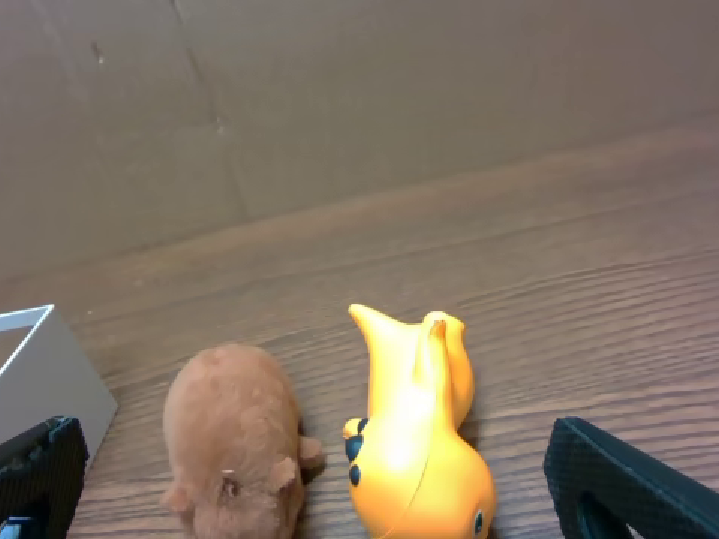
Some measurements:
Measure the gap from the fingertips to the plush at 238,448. 150 millimetres
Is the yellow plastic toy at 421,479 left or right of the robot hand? right
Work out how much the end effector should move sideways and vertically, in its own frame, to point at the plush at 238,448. left by 34 millimetres and down by 104 millimetres
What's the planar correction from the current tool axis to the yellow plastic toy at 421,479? right by 48 millimetres and down by 97 millimetres
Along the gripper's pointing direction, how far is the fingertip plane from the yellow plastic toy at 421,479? 79 millimetres
